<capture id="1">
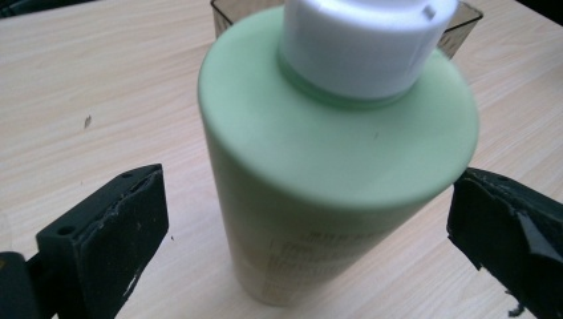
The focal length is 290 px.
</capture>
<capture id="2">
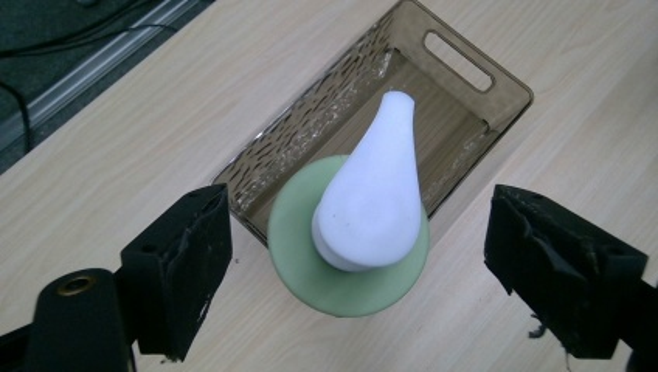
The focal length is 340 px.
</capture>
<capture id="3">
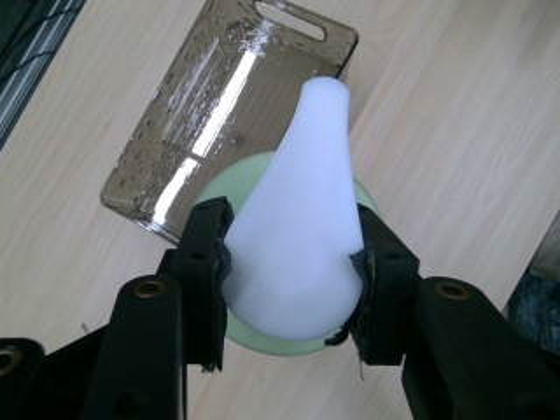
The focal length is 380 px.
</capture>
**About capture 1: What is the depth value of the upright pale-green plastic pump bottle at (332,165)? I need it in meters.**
Approx. 0.069m

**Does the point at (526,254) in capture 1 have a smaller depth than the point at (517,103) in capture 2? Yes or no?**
Yes

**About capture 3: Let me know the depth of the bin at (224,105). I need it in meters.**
Approx. 0.437m

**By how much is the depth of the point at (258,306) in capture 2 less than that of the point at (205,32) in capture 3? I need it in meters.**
0.065m

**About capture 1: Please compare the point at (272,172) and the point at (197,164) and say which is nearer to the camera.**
The point at (272,172)

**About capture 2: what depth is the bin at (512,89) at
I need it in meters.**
Approx. 0.308m

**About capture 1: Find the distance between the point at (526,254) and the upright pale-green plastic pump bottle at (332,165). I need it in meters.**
Approx. 0.047m

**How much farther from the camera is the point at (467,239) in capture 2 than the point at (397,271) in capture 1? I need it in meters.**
0.116m

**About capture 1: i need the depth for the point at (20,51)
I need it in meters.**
Approx. 0.331m

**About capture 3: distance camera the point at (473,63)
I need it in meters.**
Approx. 0.430m

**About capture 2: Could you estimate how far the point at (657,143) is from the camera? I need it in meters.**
Approx. 0.373m

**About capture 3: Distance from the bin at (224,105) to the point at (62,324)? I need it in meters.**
Approx. 0.324m

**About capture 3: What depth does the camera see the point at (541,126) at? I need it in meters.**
Approx. 0.420m

